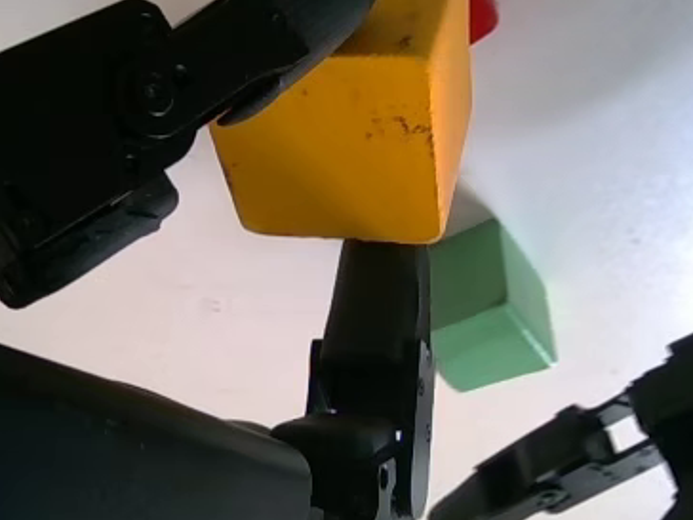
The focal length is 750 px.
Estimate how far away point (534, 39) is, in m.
0.254
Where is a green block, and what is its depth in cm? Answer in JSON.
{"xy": [492, 332], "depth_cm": 30.2}
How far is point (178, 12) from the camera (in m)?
0.266
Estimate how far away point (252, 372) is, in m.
0.415
